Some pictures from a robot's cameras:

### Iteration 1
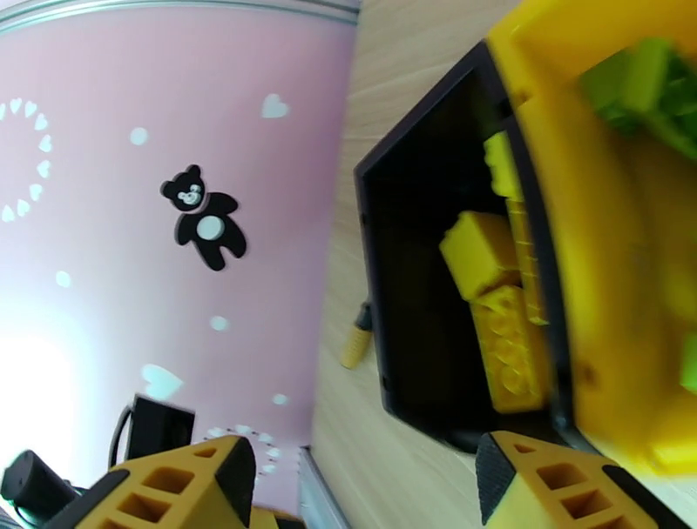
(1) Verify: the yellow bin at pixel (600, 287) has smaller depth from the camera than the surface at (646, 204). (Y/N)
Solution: Y

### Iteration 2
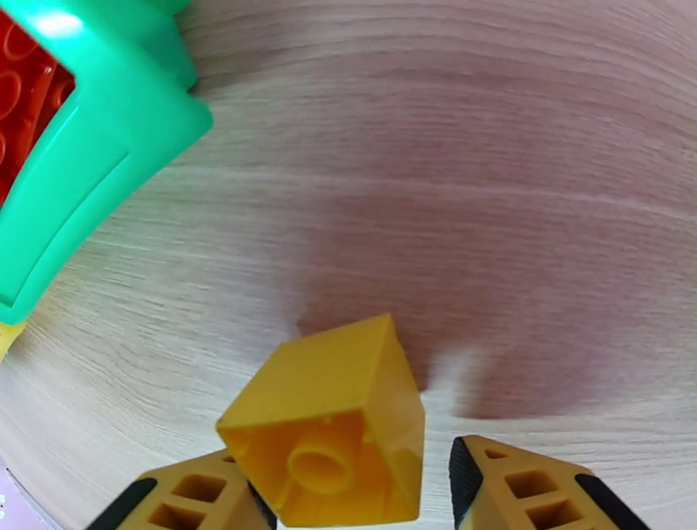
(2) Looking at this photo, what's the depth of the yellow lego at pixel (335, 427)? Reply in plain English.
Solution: Depth: 5.7 centimeters.
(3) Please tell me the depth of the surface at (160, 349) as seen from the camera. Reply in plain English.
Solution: Its depth is about 11.3 centimeters.
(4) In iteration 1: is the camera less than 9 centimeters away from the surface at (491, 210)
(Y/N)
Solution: N
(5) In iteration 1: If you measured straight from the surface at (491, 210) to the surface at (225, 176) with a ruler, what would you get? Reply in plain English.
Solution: About 34.7 centimeters.
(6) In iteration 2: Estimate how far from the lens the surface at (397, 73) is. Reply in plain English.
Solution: About 7.7 centimeters.
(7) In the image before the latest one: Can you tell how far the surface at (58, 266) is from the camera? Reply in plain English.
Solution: Roughly 36.4 centimeters from the viewpoint.
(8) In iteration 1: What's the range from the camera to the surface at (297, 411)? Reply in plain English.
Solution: About 59.7 centimeters.
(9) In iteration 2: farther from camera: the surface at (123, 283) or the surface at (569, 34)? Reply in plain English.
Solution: The surface at (123, 283) is the farther one.
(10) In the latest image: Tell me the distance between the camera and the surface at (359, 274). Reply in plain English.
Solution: 9.3 centimeters from the camera.
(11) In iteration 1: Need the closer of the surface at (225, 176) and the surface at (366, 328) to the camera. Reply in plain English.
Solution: The surface at (366, 328), it seems.
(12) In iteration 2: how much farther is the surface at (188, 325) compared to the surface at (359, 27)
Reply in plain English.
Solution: My estimate is 3.2 centimeters.
